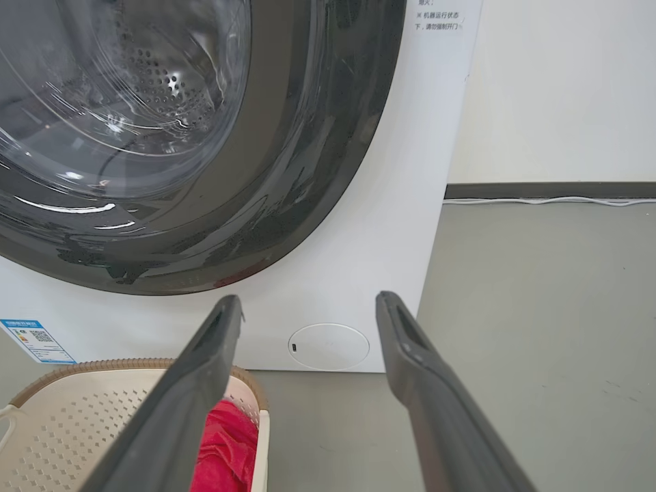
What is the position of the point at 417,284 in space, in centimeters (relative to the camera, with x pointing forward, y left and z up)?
(35.9, -9.5, -4.2)

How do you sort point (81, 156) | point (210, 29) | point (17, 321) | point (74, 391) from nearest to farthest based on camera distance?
point (210, 29) < point (81, 156) < point (74, 391) < point (17, 321)

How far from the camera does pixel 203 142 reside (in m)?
0.259

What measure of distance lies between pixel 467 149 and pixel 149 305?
2.273ft

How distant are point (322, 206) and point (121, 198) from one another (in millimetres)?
186

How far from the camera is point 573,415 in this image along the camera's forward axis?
1.447 ft

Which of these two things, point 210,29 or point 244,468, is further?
point 244,468

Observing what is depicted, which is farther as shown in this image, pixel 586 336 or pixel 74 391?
pixel 586 336

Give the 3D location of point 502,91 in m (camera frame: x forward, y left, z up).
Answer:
(0.665, -0.341, 0.301)

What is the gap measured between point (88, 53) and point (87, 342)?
1.276 feet

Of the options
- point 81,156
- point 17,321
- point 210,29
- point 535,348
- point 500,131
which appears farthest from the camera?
point 500,131

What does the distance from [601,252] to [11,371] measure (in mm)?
1106

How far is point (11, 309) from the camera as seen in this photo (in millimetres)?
406

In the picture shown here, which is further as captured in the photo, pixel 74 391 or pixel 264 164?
pixel 74 391

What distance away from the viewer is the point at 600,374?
18.96 inches

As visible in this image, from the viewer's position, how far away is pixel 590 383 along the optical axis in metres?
0.473

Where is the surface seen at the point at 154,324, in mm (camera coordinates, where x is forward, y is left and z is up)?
(413, 225, -102)

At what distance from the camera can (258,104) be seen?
220 mm

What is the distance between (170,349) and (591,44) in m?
0.878

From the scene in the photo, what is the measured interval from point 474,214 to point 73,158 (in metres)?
0.762

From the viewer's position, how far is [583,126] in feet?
2.312

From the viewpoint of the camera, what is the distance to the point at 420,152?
0.268 m

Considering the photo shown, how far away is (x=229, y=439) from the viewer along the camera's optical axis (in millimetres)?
318
